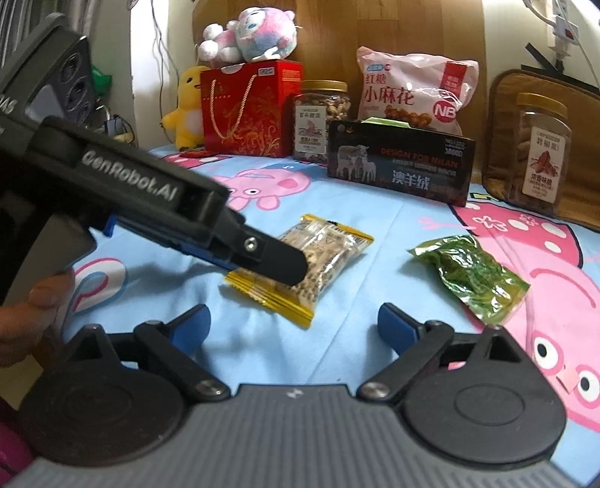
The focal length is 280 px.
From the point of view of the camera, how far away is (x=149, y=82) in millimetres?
696

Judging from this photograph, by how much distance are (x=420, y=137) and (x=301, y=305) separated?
26.2 cm

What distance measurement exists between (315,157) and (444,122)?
0.24 m

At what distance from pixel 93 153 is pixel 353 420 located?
0.10m

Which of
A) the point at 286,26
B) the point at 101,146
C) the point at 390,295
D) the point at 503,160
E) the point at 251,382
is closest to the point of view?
the point at 101,146

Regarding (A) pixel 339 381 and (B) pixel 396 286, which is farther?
(B) pixel 396 286

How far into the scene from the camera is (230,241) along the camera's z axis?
0.326 ft

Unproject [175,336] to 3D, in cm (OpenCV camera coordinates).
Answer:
(-4.3, 3.5, 9.1)

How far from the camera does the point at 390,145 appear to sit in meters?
0.32

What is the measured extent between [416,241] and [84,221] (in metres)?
0.23

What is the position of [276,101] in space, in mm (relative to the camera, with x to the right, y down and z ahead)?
(-31, -260, 473)

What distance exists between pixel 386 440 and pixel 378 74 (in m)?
0.53

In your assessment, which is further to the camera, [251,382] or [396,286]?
[396,286]

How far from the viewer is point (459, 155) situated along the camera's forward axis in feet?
0.91

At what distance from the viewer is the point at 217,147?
0.58 metres

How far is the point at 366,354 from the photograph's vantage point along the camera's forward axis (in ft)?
0.42

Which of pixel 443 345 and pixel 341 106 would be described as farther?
pixel 341 106

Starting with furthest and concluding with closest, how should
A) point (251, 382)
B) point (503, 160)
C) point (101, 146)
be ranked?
point (503, 160) > point (251, 382) > point (101, 146)

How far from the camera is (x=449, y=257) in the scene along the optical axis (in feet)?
0.56

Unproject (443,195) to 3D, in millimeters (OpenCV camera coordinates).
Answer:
(184, -56, 307)

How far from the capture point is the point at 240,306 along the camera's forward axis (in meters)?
0.16

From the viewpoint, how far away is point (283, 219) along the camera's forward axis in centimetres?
26.4

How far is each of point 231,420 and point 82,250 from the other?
104 mm
